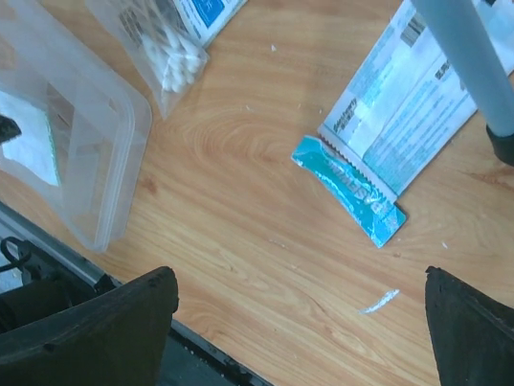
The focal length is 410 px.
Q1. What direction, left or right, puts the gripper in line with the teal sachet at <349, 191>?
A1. right

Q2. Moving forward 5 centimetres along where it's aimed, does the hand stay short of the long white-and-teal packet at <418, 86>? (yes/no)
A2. Yes.

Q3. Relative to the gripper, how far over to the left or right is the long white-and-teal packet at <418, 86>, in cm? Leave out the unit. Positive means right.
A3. +5.6

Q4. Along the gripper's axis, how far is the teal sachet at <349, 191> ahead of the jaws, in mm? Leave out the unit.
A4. 80

